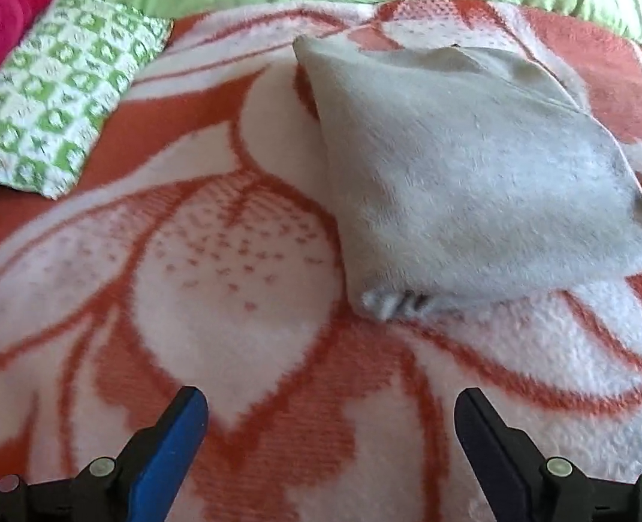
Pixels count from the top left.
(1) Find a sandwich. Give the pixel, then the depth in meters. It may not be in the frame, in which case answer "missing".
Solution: missing
(2) Point to a small green-and-white checked pillow, then give the depth in meters. It may not be in the frame, in which case answer "missing".
Solution: <50, 92>, 0.356m
(3) Compute the depth of point <224, 326> in camera coordinates.
Solution: 0.219m
(4) How far away from the viewer does the orange-and-white blanket at pixel <277, 488> sit? It may not be in the frame, in which case answer "missing".
Solution: 0.152m
